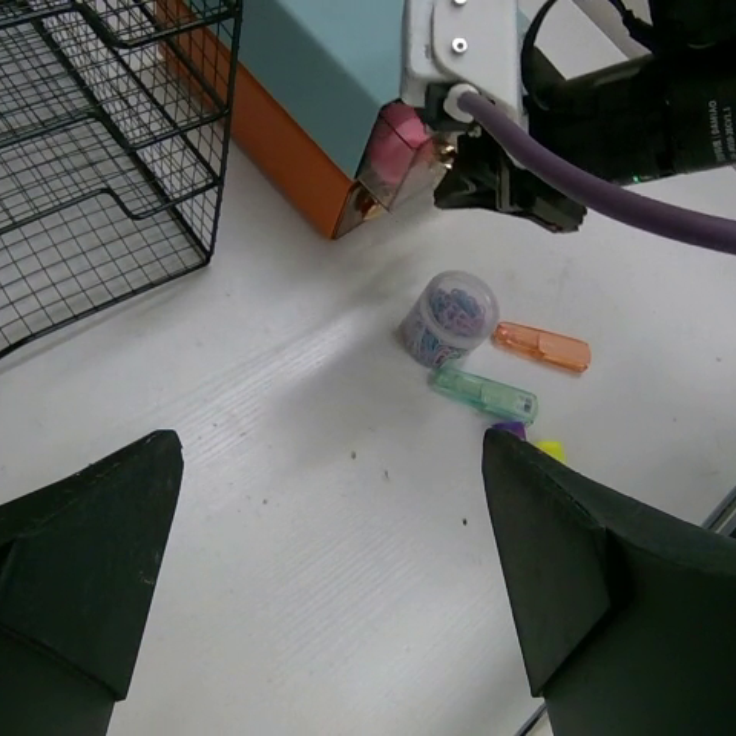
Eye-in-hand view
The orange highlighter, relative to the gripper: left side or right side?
Right
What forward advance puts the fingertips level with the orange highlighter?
24.5cm
